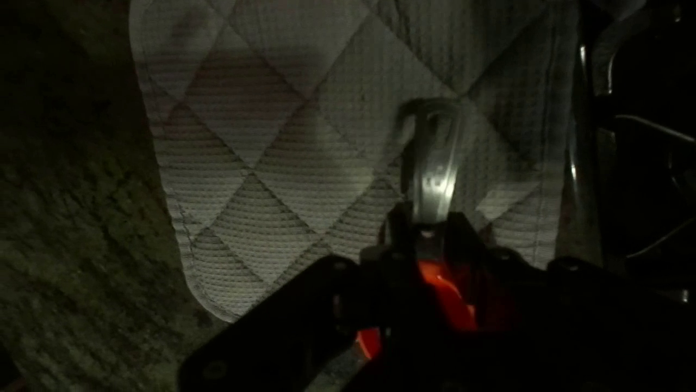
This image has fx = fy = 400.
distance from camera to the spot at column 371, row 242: 8 in
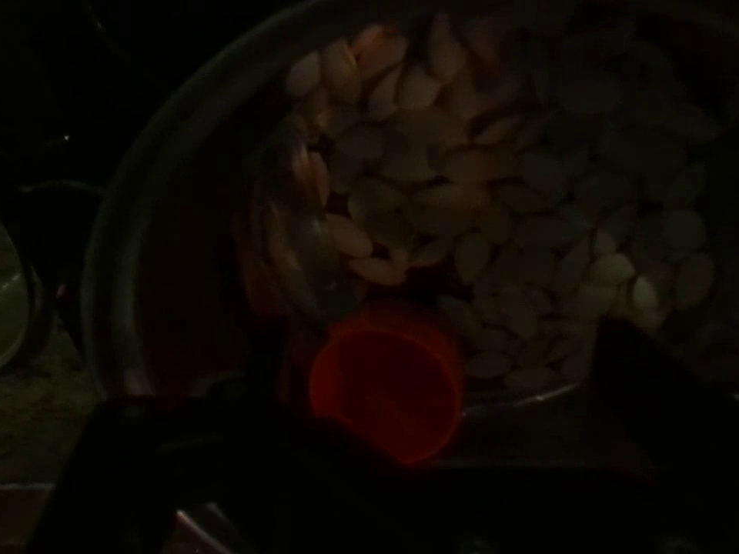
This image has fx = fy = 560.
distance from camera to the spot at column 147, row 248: 5 in
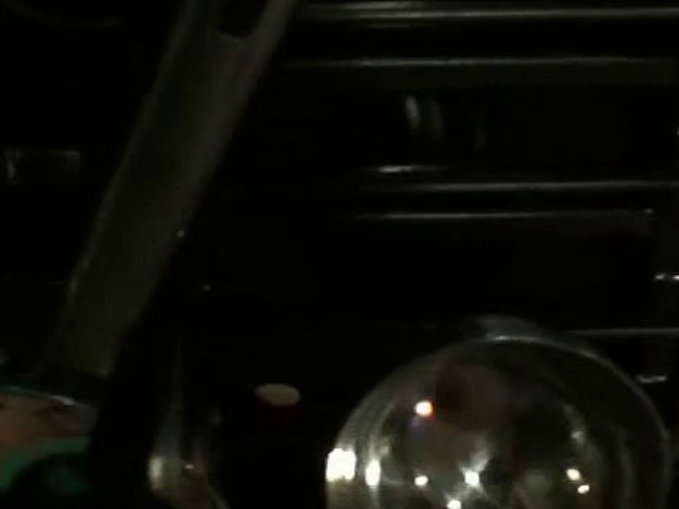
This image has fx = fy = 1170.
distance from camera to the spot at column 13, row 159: 16 in
